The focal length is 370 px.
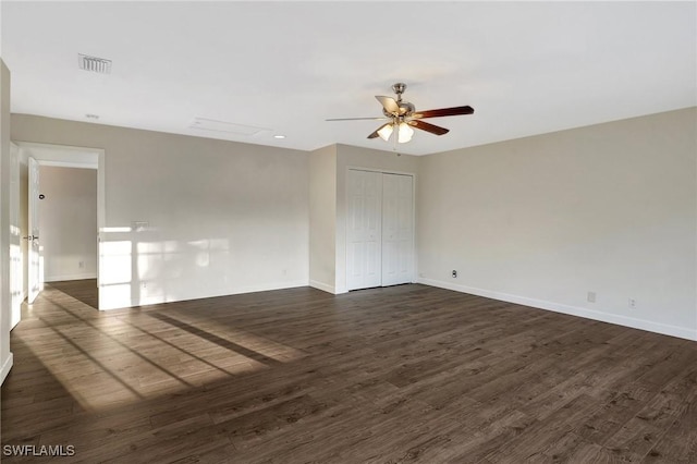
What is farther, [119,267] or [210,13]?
[119,267]

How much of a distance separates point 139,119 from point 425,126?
3578 mm

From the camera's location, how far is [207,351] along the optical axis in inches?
139

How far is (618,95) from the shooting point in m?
3.64

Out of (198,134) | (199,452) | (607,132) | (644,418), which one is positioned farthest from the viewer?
(198,134)

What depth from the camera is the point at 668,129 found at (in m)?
4.13

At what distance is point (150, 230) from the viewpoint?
5.29 metres

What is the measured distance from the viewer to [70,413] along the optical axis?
2.39m

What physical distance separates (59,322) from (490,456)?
489cm

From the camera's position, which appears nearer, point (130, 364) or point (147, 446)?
point (147, 446)

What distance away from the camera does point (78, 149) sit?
4.79 metres

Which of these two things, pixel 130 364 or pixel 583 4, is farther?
pixel 130 364

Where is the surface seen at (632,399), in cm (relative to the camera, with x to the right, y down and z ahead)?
(206, 121, 265)

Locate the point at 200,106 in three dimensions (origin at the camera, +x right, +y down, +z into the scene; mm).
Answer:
(-1648, -1404, 4082)

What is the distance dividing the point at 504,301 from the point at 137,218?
562 centimetres

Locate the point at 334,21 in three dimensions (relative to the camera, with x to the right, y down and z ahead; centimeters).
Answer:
(-9, -133, 231)

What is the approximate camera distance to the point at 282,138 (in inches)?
225

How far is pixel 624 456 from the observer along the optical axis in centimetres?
201

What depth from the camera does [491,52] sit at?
2730mm

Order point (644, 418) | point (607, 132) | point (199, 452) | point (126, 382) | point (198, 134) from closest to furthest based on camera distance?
point (199, 452) → point (644, 418) → point (126, 382) → point (607, 132) → point (198, 134)

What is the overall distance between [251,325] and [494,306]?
349 cm

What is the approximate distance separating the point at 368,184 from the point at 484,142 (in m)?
2.03

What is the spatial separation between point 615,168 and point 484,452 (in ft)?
13.5
